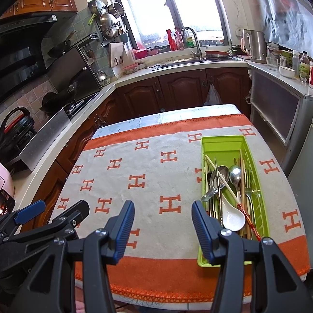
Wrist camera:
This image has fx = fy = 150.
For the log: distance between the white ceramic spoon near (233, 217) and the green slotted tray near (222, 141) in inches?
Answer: 7.9
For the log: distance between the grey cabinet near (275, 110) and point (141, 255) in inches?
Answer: 37.6
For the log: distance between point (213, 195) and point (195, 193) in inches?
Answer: 2.3
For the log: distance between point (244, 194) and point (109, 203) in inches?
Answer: 12.3
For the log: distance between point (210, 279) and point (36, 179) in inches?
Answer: 23.2
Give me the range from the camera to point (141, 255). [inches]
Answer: 9.2
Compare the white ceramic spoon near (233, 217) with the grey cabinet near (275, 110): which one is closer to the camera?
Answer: white ceramic spoon
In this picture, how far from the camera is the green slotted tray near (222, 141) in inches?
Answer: 13.9
